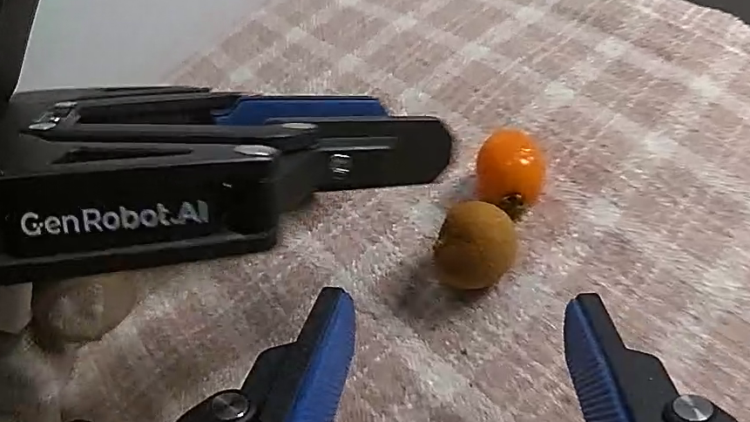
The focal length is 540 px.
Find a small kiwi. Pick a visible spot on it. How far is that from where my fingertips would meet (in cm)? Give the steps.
Where the fingertips would meet: pixel (457, 316), depth: about 12.9 cm
Small kiwi: pixel (476, 244), depth: about 15.8 cm
Forward = object depth - fingertip depth = 15.8 - 12.9 = 2.9 cm
Right of the fingertips: about 0.6 cm
Down from the fingertips: about -1.4 cm
Distance = sqrt(forward^2 + right^2 + down^2) = sqrt(2.9^2 + 0.6^2 + (-1.4)^2) = 3.3 cm
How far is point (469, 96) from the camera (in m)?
0.227
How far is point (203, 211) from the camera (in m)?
0.087
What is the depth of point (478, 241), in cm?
15.9
